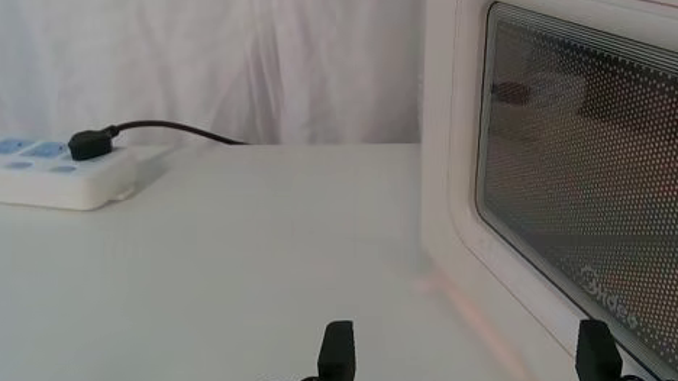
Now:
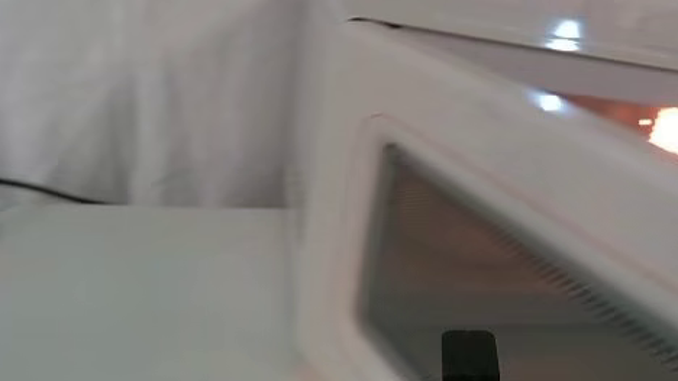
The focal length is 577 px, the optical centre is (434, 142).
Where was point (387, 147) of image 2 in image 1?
[489, 6]
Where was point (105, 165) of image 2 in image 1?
[256, 111]
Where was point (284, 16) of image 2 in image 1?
out of view
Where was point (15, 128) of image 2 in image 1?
[181, 80]
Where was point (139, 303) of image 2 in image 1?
[281, 216]
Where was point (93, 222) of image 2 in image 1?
[246, 156]
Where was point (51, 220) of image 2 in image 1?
[212, 156]
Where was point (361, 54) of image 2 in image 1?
out of view
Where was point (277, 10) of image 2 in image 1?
out of view
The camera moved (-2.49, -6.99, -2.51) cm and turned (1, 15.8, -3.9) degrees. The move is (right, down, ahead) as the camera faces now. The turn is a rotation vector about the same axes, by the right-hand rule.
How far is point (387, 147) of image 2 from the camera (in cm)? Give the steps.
Match in image 1: (489, 6)
Lens distortion: small
Without the rotation = (489, 6) rotated by (-1, -15.8, 3.9) degrees = (338, 14)
Parallax in y = 14 - 147 = -133 px
Pixels from centre = 14 - 142 = -128 px
Depth = (focal length · move down - pixels from centre · move ahead) / parallax = (577 · (-6.99) - (-128) · (-2.51)) / (-133) = (-4033.23 - 321.28) / (-133) = -4354.51 / (-133) = 32.7 cm
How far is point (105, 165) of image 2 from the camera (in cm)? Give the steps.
Match in image 1: (256, 111)
Lens distortion: small
Without the rotation = (256, 111) rotated by (-1, -15.8, 3.9) degrees = (63, 98)
Parallax in y = 98 - 165 = -67 px
Pixels from centre = 98 - 142 = -44 px
Depth = (focal length · move down - pixels from centre · move ahead) / parallax = (577 · (-6.99) - (-44) · (-2.51)) / (-67) = (-4033.23 - 110.44) / (-67) = -4143.67 / (-67) = 61.8 cm
